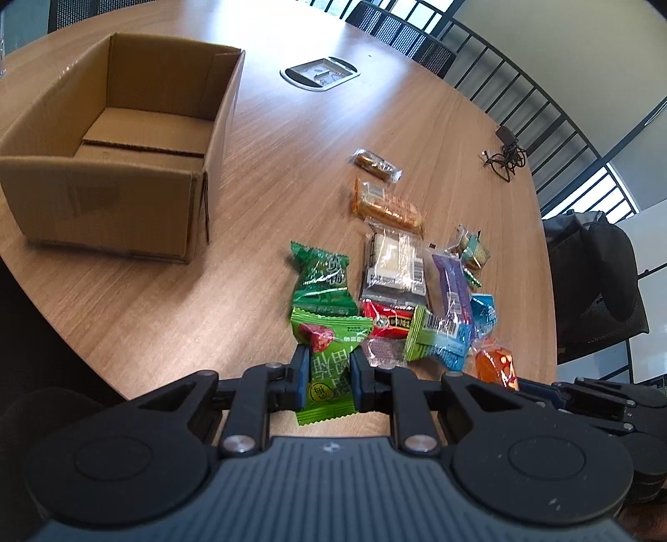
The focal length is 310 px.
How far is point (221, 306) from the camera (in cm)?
22.5
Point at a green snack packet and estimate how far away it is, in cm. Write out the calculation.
Location: (332, 337)
Opposite edges: (318, 421), (332, 316)
Size in the image = √((332 - 318)² + (421 - 316)²) = 106 px
Real size ≈ 5.6 cm
Depth = focal length × real size / size in the image = 310 × 5.6 / 106 = 16.4 cm
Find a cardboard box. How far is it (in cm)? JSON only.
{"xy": [112, 162], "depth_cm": 12.7}
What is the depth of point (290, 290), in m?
0.257
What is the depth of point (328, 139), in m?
0.390
